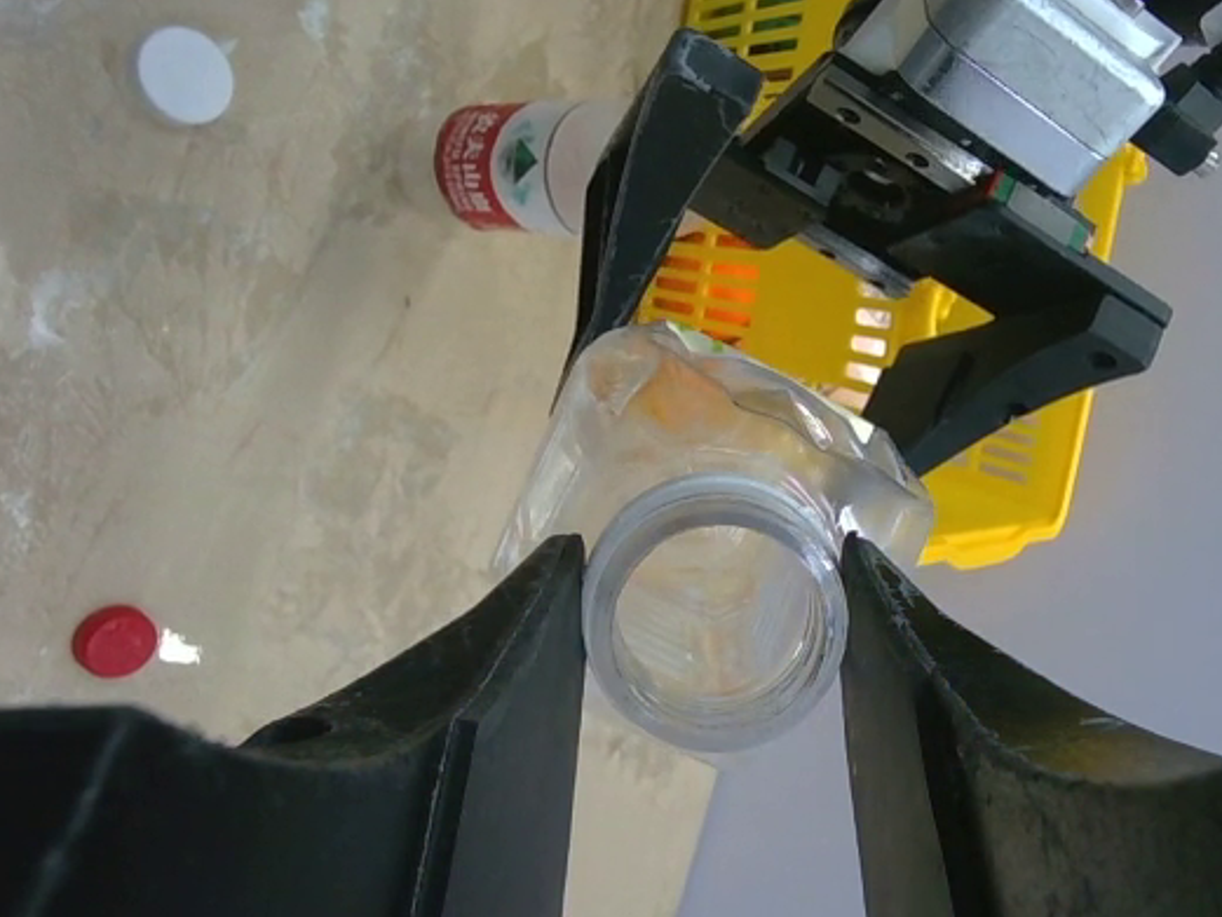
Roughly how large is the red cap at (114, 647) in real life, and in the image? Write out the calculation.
Physical span ~ 3.3 cm
Edges: (114, 606), (114, 678)
Span in the image = 678 - 606 = 72 px
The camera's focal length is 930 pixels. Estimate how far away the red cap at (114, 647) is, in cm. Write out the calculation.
Depth = focal length * physical span / span in the image = 930 * 3.3 / 72 = 42.6 cm
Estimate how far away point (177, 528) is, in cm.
43.4
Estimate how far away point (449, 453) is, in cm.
55.0
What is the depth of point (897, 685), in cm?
9.8
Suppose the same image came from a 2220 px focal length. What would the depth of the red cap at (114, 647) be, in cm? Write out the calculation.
Depth = focal length * physical span / span in the image = 2220 * 3.3 / 72 = 101.8 cm
